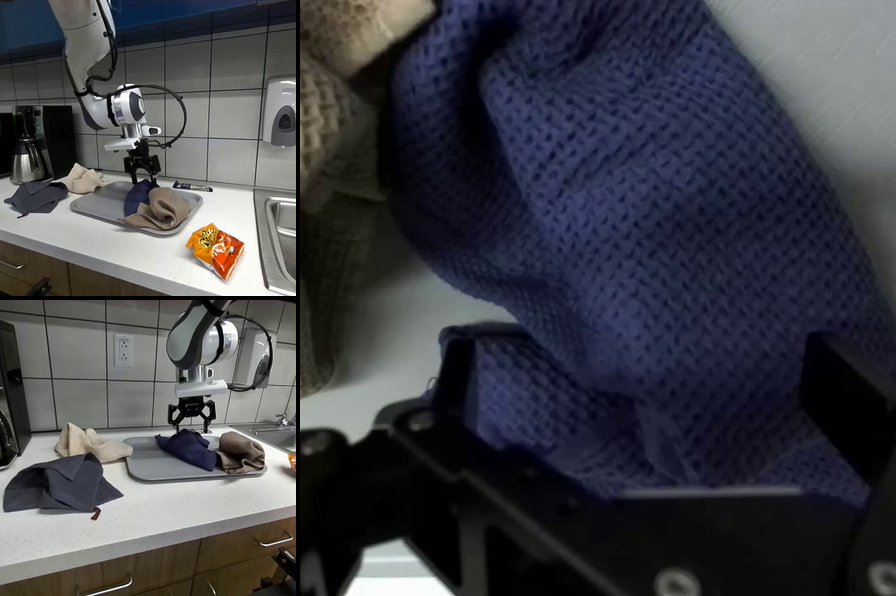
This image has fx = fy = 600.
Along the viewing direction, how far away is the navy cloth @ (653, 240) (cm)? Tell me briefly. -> 16.6 cm, roughly.
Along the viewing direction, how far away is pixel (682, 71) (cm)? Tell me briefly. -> 17.7 cm, roughly.
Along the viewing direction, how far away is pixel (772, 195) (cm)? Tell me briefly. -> 17.4 cm, roughly.
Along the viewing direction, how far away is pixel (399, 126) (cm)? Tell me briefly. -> 17.6 cm, roughly.
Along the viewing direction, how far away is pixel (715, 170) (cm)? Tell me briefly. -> 16.9 cm, roughly.
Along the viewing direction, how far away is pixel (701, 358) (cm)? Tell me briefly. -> 16.3 cm, roughly.
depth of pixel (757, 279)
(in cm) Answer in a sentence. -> That's 17.4 cm.
